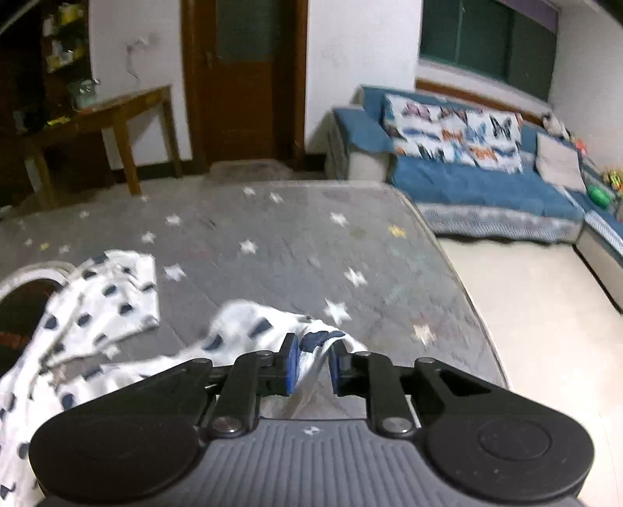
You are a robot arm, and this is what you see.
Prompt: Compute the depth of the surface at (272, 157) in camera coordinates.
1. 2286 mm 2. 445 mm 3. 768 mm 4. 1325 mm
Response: 1

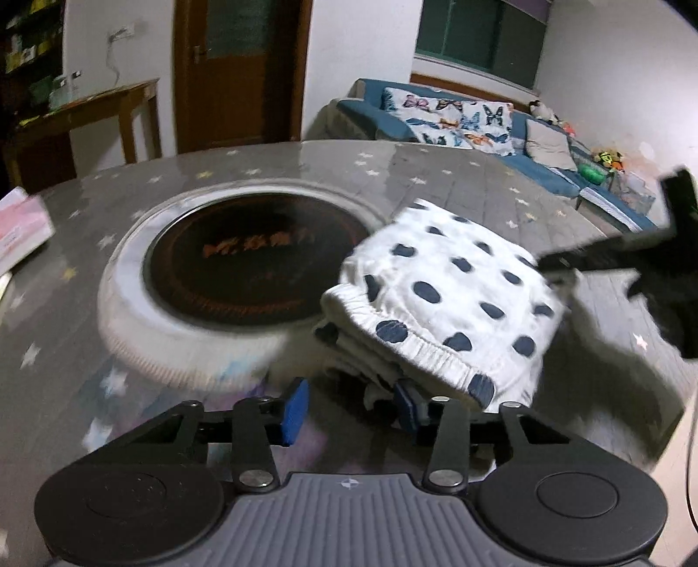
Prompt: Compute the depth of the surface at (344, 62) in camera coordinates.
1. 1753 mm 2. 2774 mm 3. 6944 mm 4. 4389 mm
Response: 1

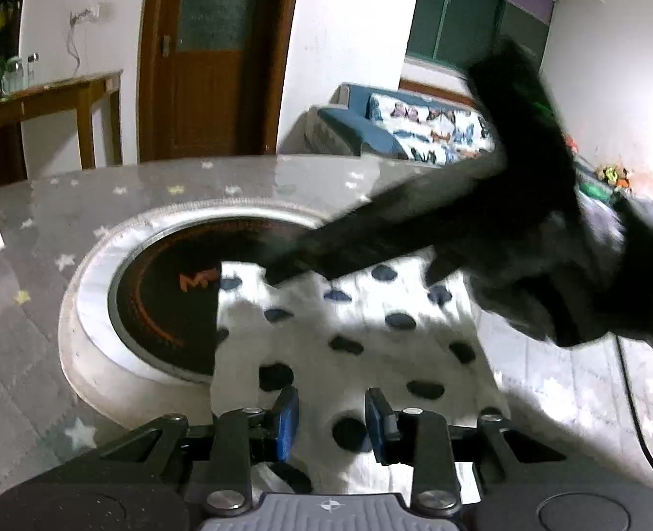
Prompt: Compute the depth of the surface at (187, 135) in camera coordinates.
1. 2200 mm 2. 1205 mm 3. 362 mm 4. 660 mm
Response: 1

